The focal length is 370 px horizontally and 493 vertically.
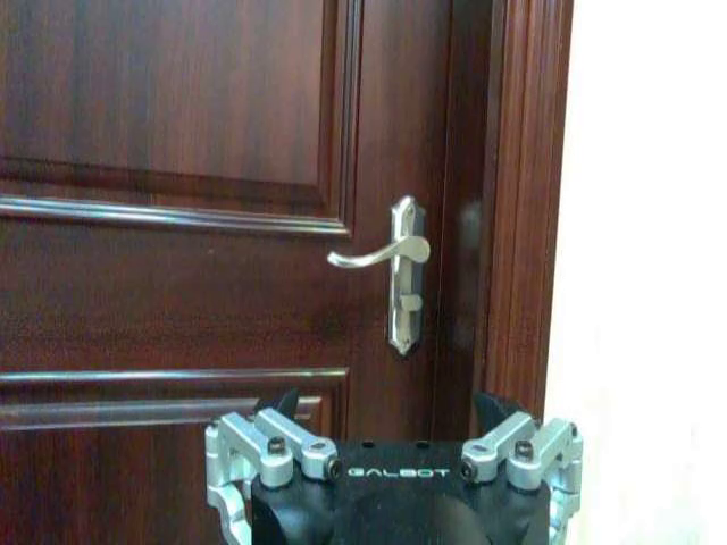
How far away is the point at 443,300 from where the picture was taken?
17.36 inches

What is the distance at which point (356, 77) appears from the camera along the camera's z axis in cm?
42.3

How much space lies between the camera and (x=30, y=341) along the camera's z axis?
36.6 centimetres

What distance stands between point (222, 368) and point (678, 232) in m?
0.533

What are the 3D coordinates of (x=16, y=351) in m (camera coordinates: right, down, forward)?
(-0.352, 0.057, 0.364)

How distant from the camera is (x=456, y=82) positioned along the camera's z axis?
0.426 metres

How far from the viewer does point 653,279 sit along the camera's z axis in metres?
0.420

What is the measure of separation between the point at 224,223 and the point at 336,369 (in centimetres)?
17.8

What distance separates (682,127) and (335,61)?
15.62 inches

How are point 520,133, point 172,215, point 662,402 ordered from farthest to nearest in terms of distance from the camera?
1. point 662,402
2. point 172,215
3. point 520,133

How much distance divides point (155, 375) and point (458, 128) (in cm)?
39.1

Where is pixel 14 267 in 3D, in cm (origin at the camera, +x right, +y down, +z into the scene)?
(-35.0, -0.6, 36.0)

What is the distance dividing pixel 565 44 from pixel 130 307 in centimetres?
48.1

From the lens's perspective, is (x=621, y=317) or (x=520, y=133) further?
(x=621, y=317)

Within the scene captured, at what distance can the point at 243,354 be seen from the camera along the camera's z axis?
16.25 inches

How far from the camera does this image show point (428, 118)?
0.443 metres

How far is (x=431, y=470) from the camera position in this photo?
128 mm

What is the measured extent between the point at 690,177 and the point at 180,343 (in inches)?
23.28

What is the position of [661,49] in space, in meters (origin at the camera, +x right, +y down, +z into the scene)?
(0.322, -0.188, 0.407)

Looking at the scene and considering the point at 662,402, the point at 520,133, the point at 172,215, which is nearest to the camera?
the point at 520,133

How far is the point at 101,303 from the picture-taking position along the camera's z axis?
1.242 feet
